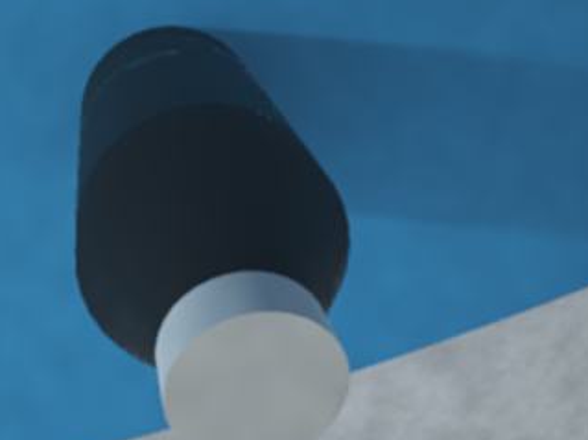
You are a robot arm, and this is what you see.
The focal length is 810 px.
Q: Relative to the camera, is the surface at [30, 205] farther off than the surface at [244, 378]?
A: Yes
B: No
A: A: Yes
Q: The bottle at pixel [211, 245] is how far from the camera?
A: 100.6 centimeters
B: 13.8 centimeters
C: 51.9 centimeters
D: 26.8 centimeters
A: B: 13.8 centimeters
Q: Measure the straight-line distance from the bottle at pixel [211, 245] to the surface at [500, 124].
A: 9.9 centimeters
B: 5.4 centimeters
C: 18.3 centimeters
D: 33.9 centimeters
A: C: 18.3 centimeters
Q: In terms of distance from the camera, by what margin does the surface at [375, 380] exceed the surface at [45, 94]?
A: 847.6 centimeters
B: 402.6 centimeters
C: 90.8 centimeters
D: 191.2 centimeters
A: C: 90.8 centimeters
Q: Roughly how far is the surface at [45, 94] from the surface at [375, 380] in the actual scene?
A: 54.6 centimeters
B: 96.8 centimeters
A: B: 96.8 centimeters
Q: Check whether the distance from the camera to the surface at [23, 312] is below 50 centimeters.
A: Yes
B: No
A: A: Yes
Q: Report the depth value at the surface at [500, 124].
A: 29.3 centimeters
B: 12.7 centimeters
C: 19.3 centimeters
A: A: 29.3 centimeters
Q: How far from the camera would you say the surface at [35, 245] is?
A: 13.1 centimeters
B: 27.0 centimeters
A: B: 27.0 centimeters
